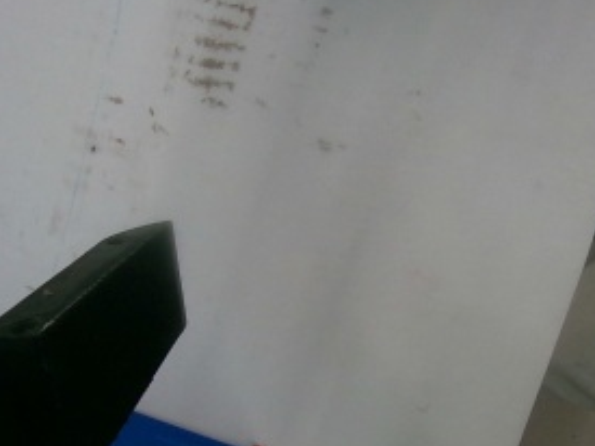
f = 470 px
How far is the table @ (379,182) from where the picture was taken?
Answer:
~26.5 centimetres.
From this vantage point, how far off is the spot at pixel (345,304)?
Answer:
~27.2 centimetres.
Let me know the depth of the spot at pixel (280,377).
Answer:
~28.1 centimetres.
What's the depth of the spot at pixel (243,72) in this frame?
Answer:
~27.4 centimetres.
How far from the camera would you say the spot at pixel (76,237) is?
Answer:
~29.6 centimetres.
How far back from the lens is the spot at pixel (537,128)?
Answer:
~25.0 centimetres.
Let me know the depth of the spot at pixel (176,169).
Answer:
~28.4 centimetres.
Distance, the table @ (379,182) to the spot at pixel (345,304)?
Answer:
~7.3 centimetres.
